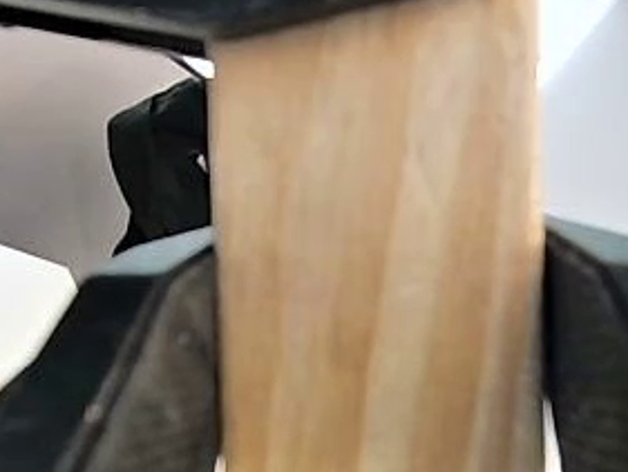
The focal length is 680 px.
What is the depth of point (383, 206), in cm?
8.1
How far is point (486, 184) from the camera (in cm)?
8.0
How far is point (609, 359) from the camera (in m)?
0.07
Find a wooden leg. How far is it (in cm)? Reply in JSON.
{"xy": [372, 135], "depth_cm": 8.0}
